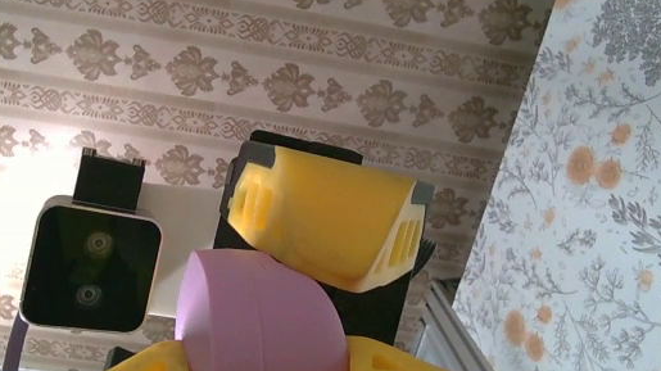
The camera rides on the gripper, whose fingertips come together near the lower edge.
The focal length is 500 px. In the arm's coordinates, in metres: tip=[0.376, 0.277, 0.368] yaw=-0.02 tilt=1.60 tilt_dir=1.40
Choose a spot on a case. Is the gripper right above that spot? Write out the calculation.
Case: at (262, 362)
Spot straight below the gripper: (265, 367)
Error right in the picture ≈ 0.009 m
Error up in the picture ≈ -0.013 m
Picture right, in the arm's axes = (cos(yaw), sin(yaw)) = (cos(-0.02), sin(-0.02)) = (1.000, -0.020)
Picture up, in the arm's axes = (-sin(yaw), cos(yaw)) = (0.020, 1.000)
Move = error right × picture right + error up × picture up = 0.009 × (1.000, -0.020) + (-0.013) × (0.020, 1.000) = (0.009, -0.013) m
New position = tip + move = (0.376, 0.277) + (0.009, -0.013) = (0.385, 0.264) m
Distance to move = √(0.009² + (-0.013)²) = 0.016 m
Lined up (within 0.02 m)? 0.016 < 0.02, so yes
